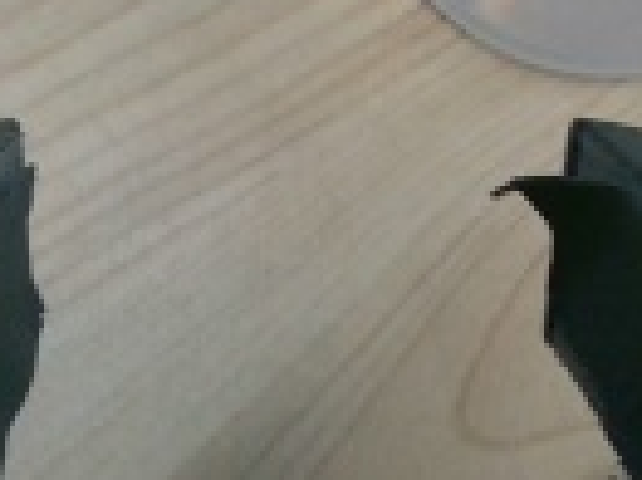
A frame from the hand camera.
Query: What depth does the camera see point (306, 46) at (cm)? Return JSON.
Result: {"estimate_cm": 16.5}
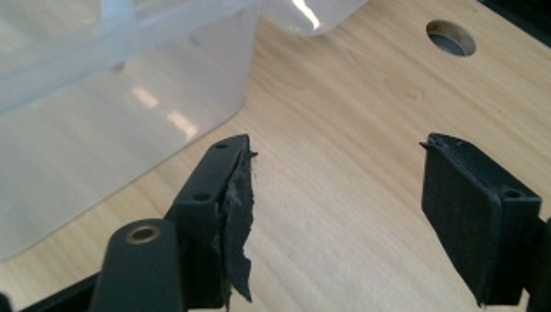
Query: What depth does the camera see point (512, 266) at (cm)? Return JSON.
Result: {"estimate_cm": 7.0}
